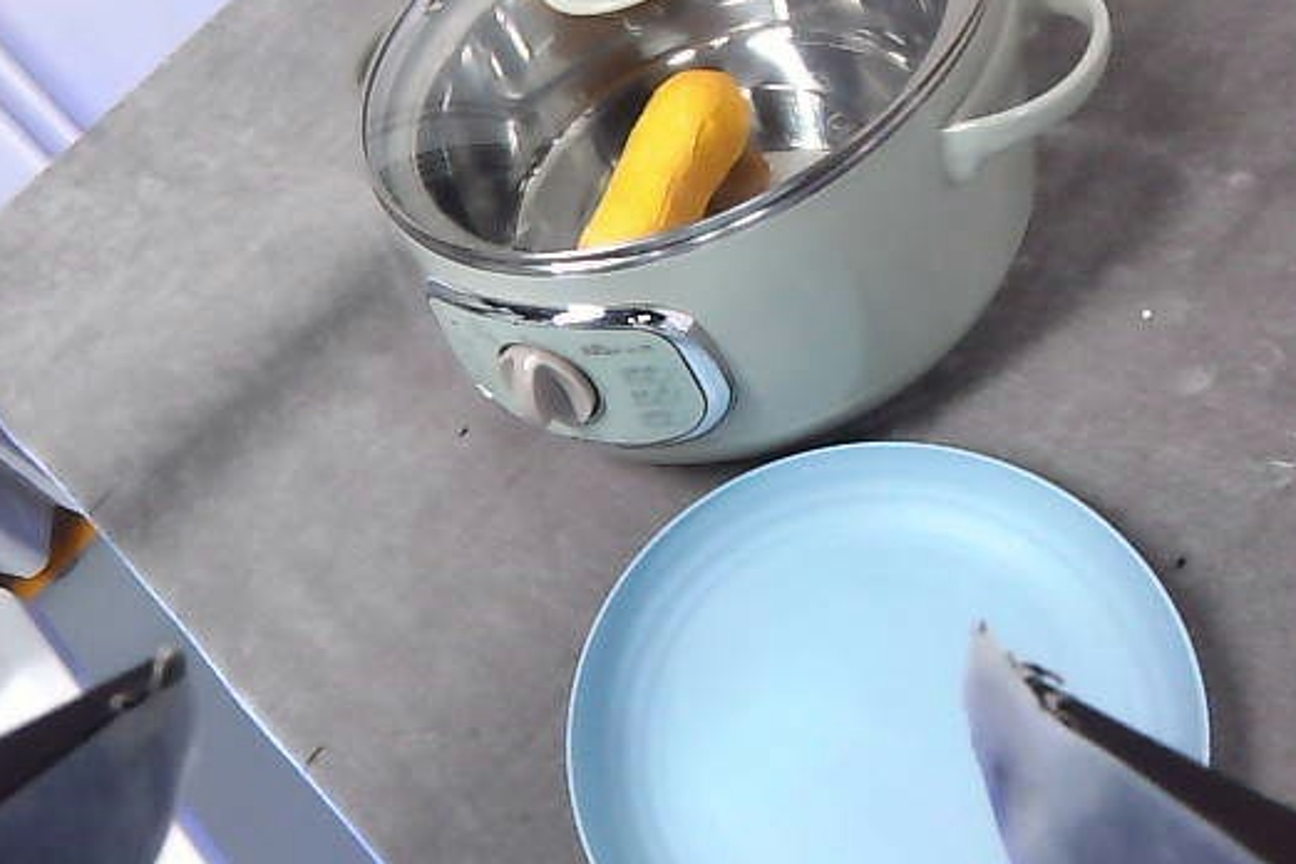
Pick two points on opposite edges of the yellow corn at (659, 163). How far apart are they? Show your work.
Physical size ≈ 3.9 cm
Endpoints: (627, 147), (713, 190)
Size in pixels = √((713 - 627)² + (190 - 147)²) = 96 px
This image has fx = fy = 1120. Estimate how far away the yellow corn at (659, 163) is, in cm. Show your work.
Depth = focal length · physical size / size in pixels = 1120 · 3.9 / 96 = 45.5 cm
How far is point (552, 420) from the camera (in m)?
0.418
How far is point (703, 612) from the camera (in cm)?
41.7
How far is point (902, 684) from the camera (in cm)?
37.8
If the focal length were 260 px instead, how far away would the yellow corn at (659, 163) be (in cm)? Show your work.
Depth = focal length · physical size / size in pixels = 260 · 3.9 / 96 = 10.6 cm
